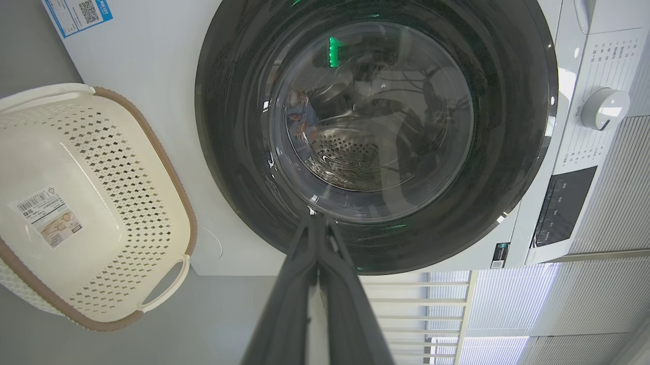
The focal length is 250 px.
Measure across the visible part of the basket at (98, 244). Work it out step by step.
Real size ~ 28.7 cm
Opposite edges: (98, 87), (98, 330)
Apparent size = 330 - 87 = 243 px
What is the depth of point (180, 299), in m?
0.56
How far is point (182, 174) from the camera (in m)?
0.44
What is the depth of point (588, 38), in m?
0.27
